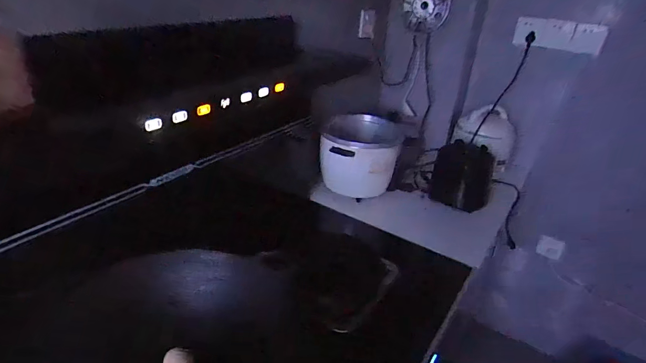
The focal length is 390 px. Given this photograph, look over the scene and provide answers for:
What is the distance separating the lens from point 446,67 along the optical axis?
1.404 meters

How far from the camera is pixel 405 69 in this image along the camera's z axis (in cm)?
144.6

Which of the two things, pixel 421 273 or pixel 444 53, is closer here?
pixel 421 273

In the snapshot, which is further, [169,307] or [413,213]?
[413,213]

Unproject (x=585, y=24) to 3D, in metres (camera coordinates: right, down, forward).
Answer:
(0.845, -0.502, 1.235)

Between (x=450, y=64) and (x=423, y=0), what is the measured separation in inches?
9.54

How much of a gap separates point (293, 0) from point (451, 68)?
0.620 m

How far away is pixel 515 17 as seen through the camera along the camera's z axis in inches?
54.64

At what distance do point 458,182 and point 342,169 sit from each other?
0.381m

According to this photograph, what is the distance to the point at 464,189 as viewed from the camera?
4.042 feet

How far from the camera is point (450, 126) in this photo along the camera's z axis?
4.808ft

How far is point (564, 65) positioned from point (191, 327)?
1528mm

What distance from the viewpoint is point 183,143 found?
31.98 inches

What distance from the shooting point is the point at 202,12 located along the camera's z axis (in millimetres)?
1162

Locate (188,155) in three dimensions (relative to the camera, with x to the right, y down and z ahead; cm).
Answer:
(-29.0, -5.6, 83.1)

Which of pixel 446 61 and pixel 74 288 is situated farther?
pixel 446 61

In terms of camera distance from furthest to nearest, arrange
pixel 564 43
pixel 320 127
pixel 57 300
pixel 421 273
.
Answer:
pixel 564 43, pixel 320 127, pixel 421 273, pixel 57 300

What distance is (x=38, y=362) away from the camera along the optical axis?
0.622 meters

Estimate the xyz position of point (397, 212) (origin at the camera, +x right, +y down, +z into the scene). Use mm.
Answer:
(236, 98, 1219)

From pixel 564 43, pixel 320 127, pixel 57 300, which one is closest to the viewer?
pixel 57 300

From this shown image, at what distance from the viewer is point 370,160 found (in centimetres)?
121.3

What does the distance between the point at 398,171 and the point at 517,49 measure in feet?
2.075

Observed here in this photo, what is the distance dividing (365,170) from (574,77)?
88.7cm
